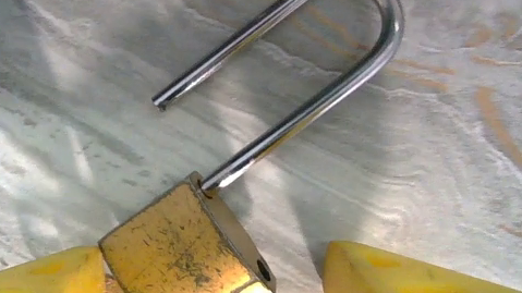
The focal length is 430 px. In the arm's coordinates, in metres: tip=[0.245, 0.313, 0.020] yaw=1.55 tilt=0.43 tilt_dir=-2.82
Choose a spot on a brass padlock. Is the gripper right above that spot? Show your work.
Brass padlock: pixel (184, 260)
Spot straight below the gripper: (216, 265)
Error right in the image ~ -0.006 m
Error up in the image ~ 0.004 m
Image right, in the arm's axes = (cos(yaw), sin(yaw)) = (cos(1.55), sin(1.55)) = (0.021, 1.000)
Image up, in the arm's axes = (-sin(yaw), cos(yaw)) = (-1.000, 0.021)
Move = error right * image right + error up * image up = -0.006 * (0.021, 1.000) + 0.004 * (-1.000, 0.021) = (-0.004, -0.006) m
New position = tip + move = (0.245, 0.313) + (-0.004, -0.006) = (0.241, 0.307) m
Length of the move = sqrt((-0.004)**2 + (-0.006)**2) = 0.007 m
Lined up (within 0.02 m)? 0.007 < 0.02, so yes
